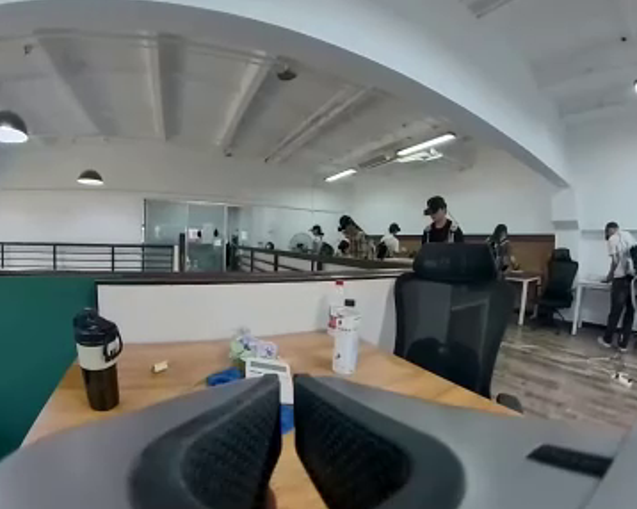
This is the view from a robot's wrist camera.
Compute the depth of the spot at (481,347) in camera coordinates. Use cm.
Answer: around 97.8 cm
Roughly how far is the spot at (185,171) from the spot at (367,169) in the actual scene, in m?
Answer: around 3.859 m
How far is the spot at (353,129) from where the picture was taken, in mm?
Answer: around 4610 mm
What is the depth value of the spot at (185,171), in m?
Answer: around 5.102 m
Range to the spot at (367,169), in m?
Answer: around 5.481 m
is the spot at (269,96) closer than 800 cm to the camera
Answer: yes
